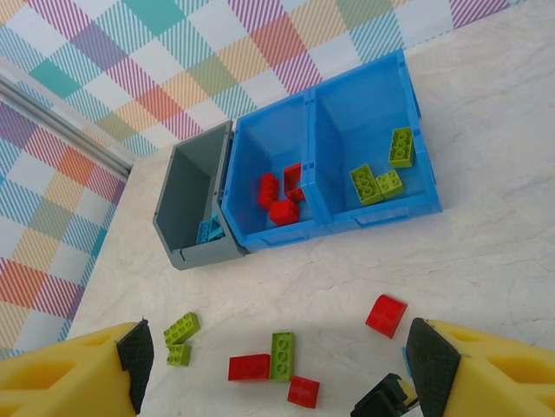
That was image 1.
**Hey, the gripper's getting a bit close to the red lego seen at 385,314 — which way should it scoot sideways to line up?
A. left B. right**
B.

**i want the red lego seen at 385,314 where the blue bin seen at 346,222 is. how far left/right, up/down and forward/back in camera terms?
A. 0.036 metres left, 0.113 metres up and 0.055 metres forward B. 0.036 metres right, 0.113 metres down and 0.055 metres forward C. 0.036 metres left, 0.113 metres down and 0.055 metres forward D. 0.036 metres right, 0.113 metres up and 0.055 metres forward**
A.

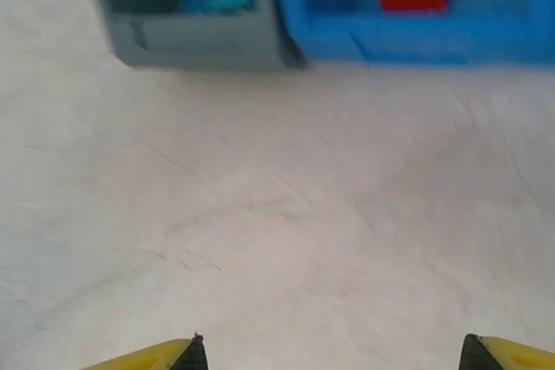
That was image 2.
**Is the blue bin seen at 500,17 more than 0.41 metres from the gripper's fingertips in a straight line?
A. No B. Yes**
A.

